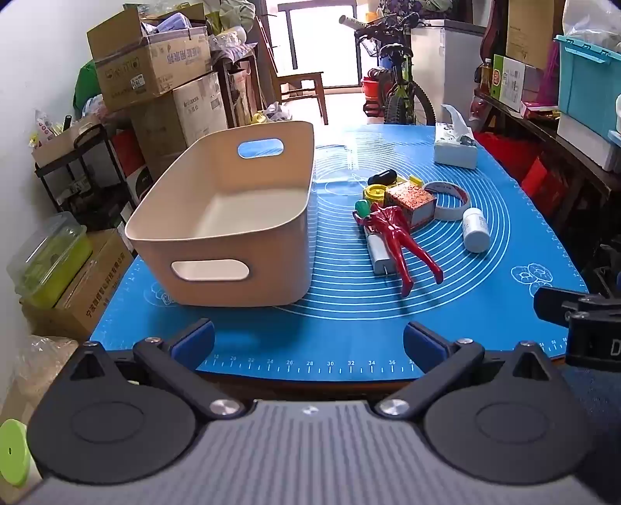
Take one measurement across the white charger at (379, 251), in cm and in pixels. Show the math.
Physical span ~ 5.3 cm
Opposite edges: (375, 232), (385, 275)
Span in the image = sqrt((385 - 375)**2 + (275 - 232)**2) = 44 px
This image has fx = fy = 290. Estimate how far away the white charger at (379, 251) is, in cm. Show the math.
Distance from the camera = focal length * physical span / span in the image = 290 * 5.3 / 44 = 34.9 cm
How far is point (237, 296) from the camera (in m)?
0.287
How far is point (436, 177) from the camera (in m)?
0.479
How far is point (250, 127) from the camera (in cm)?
43.5
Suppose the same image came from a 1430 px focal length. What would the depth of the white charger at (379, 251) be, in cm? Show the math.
Distance from the camera = focal length * physical span / span in the image = 1430 * 5.3 / 44 = 172.2 cm
